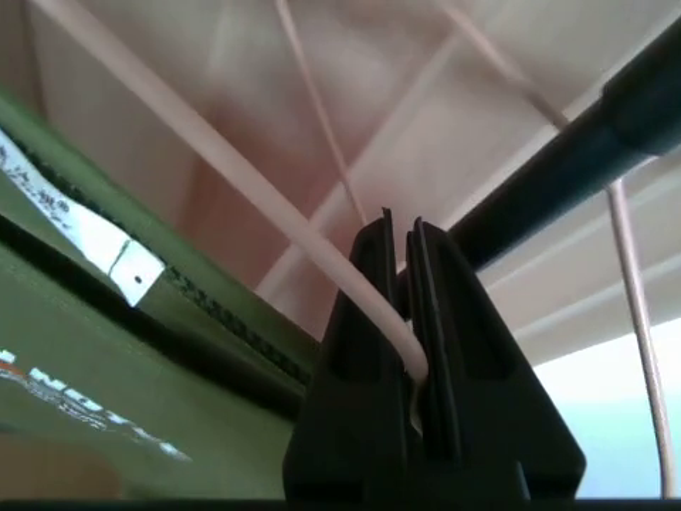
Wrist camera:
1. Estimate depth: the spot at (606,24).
311 mm
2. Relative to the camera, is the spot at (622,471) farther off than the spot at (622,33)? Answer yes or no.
yes
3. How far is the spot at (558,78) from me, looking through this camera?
352 mm
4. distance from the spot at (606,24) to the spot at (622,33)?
17 mm
